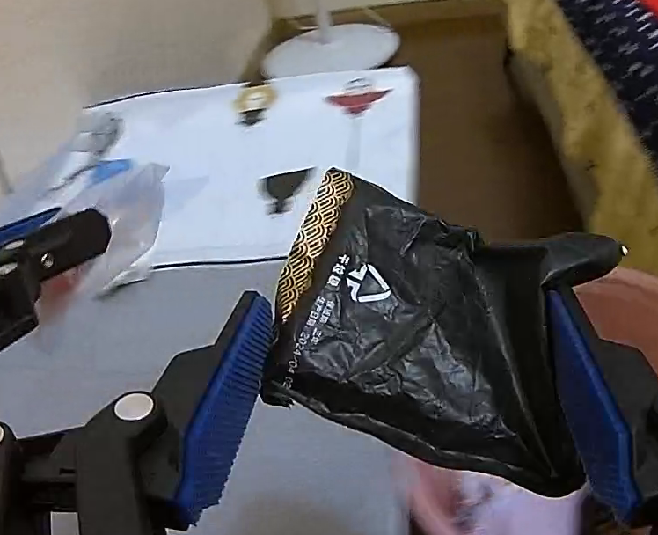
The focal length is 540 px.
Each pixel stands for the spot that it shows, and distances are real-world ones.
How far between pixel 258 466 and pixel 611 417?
288mm

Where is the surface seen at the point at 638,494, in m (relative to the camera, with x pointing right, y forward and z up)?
(0.041, 0.062, -0.034)

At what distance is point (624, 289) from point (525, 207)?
0.61 metres

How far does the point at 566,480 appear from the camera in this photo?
0.10 metres

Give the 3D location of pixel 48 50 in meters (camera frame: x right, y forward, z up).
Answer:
(-0.405, 0.643, 0.279)

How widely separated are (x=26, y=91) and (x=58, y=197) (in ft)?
0.49

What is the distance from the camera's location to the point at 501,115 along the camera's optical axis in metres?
1.16

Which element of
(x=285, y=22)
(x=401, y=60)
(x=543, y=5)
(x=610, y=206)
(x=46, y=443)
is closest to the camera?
(x=46, y=443)

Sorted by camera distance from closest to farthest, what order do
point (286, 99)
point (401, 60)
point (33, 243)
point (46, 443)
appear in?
point (46, 443) < point (33, 243) < point (286, 99) < point (401, 60)

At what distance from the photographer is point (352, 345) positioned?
121mm

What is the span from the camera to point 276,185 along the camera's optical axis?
0.54 m

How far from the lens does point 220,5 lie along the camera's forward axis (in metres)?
1.23

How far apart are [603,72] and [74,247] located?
52.8 cm

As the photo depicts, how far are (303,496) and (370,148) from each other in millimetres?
354

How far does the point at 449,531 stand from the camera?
0.28 metres

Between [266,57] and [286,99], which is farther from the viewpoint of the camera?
[266,57]

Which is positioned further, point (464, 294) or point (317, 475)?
point (317, 475)

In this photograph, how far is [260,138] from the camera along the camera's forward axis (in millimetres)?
601

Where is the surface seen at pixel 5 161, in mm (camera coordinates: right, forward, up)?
(-407, 578, 110)

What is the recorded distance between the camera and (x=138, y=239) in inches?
9.14

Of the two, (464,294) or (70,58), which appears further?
(70,58)

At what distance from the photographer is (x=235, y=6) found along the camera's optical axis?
4.315 ft

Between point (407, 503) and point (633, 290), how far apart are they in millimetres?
233
